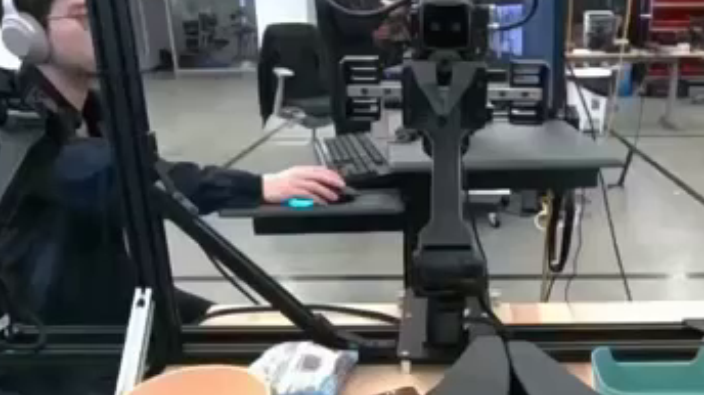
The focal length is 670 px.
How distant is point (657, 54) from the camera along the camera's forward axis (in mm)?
5009

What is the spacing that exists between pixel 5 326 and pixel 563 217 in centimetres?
135.2

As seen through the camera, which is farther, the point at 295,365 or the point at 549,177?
the point at 549,177

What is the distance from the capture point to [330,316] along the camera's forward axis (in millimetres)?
932

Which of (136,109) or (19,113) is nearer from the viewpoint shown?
(136,109)

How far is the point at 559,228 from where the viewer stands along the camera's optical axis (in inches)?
78.13

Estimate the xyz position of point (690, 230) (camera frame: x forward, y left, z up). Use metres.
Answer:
(3.724, -2.011, -0.187)

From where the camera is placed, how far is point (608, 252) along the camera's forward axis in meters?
3.44

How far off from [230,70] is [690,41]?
3.74m

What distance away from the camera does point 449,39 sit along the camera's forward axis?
588mm

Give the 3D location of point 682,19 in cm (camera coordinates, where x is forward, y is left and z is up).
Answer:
(509.3, -262.0, 142.0)

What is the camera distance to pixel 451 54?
23.22 inches

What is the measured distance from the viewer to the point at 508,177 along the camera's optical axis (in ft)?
3.95

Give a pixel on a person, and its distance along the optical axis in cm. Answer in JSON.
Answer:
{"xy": [58, 152], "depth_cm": 96.9}

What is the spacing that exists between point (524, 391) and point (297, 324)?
2.510ft

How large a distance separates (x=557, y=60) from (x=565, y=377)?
43.96 inches

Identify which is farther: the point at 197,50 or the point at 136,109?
the point at 197,50

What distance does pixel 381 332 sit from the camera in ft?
2.86
